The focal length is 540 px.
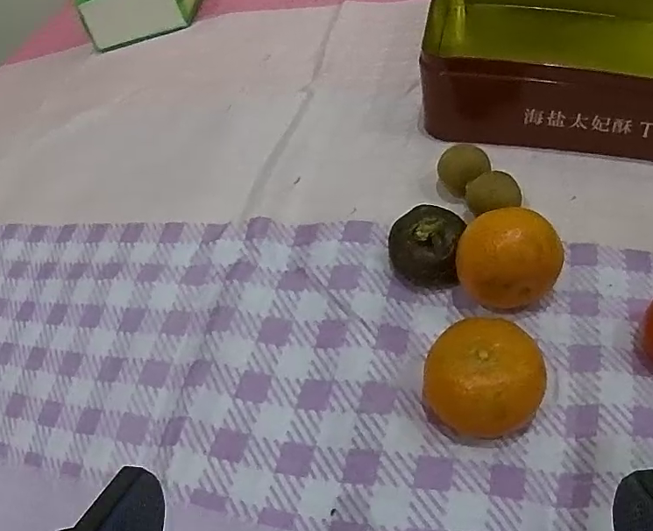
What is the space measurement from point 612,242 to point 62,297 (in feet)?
0.92

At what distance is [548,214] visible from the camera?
0.794 feet

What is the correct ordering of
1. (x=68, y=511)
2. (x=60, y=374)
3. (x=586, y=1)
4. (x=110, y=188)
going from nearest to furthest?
(x=68, y=511)
(x=60, y=374)
(x=110, y=188)
(x=586, y=1)

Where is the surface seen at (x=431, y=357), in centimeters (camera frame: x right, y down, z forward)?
(3.7, 3.2, 18.6)

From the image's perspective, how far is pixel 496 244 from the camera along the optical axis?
19.7 centimetres

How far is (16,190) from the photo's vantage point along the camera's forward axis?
347 mm

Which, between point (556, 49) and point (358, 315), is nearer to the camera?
point (358, 315)

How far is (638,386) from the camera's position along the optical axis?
0.18 meters

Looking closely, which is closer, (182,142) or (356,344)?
(356,344)

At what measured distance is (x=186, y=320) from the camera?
0.795 feet

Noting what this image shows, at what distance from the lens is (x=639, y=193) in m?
0.24

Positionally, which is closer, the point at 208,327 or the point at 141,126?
the point at 208,327

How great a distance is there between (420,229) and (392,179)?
5.6 centimetres

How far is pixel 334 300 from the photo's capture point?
0.23 meters

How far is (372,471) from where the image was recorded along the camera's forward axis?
0.19m

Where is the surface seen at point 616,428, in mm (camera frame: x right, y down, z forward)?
(107, 59, 173)

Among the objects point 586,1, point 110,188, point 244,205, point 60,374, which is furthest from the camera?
point 586,1

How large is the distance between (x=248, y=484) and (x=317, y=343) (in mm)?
64

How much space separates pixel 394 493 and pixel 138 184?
232 mm

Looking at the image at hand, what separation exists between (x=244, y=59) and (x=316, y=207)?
0.595ft

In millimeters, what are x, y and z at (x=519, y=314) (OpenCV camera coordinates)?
(79, 19, 213)

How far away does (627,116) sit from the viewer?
0.775 ft

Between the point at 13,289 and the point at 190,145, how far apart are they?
0.14 meters
